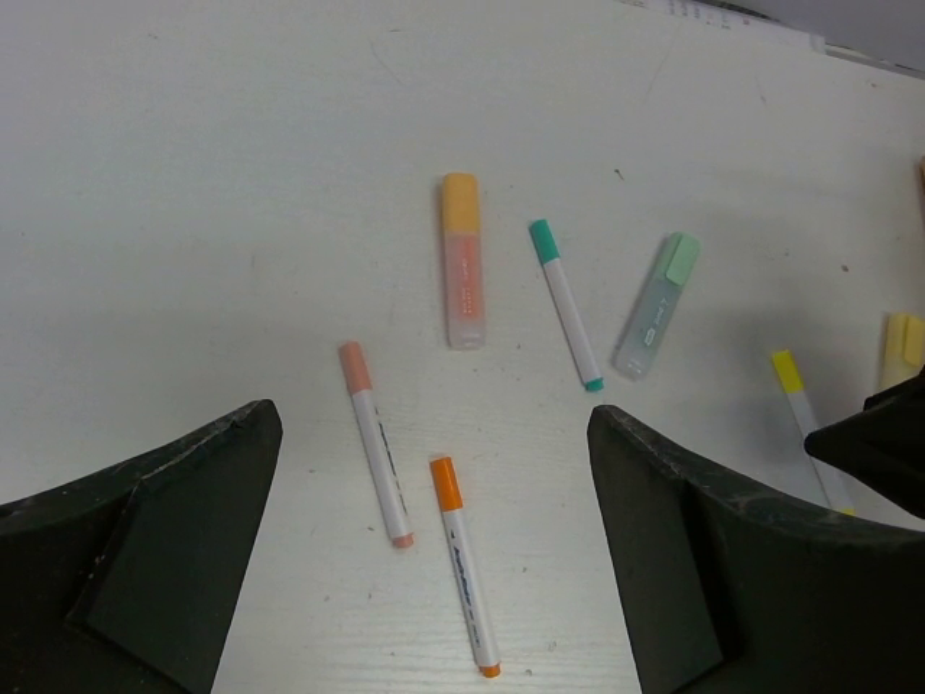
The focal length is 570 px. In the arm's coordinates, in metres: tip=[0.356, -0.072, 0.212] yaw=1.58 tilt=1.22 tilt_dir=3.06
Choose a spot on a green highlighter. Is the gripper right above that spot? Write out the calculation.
Green highlighter: pixel (646, 328)
Where the gripper would land: (358, 483)
Offset right in the picture ≈ 0.185 m
Offset up in the picture ≈ 0.106 m
Picture right, in the arm's axes = (cos(yaw), sin(yaw)) = (cos(1.58), sin(1.58)) = (-0.009, 1.000)
Picture up, in the arm's axes = (-sin(yaw), cos(yaw)) = (-1.000, -0.009)
Move = offset right · picture right + offset up · picture up = 0.185 · (-0.009, 1.000) + 0.106 · (-1.000, -0.009) = (-0.108, 0.184) m
New position = tip + move = (0.356, -0.072) + (-0.108, 0.184) = (0.248, 0.112) m
Length of the move = √((-0.108)² + 0.184²) = 0.213 m
Lined up (within 0.02 m)? 0.213 ≥ 0.02, so no
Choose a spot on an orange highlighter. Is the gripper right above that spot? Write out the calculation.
Orange highlighter: pixel (460, 187)
Where the gripper would land: (358, 483)
Offset right in the picture ≈ 0.053 m
Offset up in the picture ≈ 0.191 m
Picture right, in the arm's axes = (cos(yaw), sin(yaw)) = (cos(1.58), sin(1.58)) = (-0.009, 1.000)
Picture up, in the arm's axes = (-sin(yaw), cos(yaw)) = (-1.000, -0.009)
Move = offset right · picture right + offset up · picture up = 0.053 · (-0.009, 1.000) + 0.191 · (-1.000, -0.009) = (-0.191, 0.051) m
New position = tip + move = (0.356, -0.072) + (-0.191, 0.051) = (0.165, -0.021) m
Length of the move = √((-0.191)² + 0.051²) = 0.198 m
Lined up (within 0.02 m)? 0.198 ≥ 0.02, so no
